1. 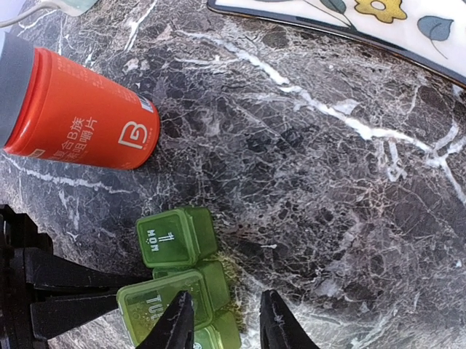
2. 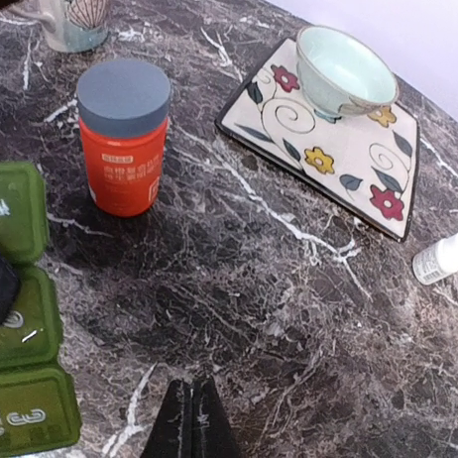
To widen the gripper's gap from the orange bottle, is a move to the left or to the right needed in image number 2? right
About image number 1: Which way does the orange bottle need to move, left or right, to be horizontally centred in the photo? right
